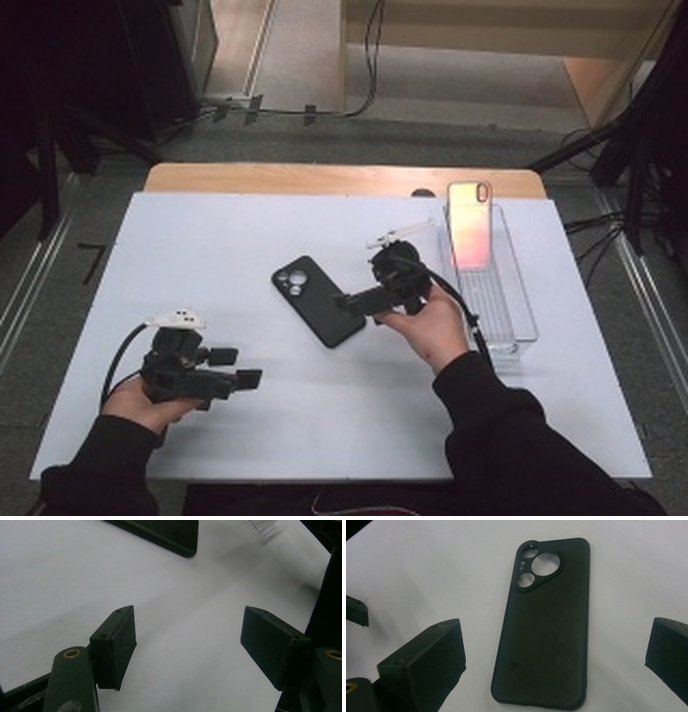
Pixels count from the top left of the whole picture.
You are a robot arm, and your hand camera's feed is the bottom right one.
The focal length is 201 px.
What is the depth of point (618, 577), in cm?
18.7
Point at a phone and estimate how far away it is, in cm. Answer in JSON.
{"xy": [541, 624], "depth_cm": 17.6}
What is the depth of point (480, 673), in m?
0.183
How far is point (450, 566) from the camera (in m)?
0.248
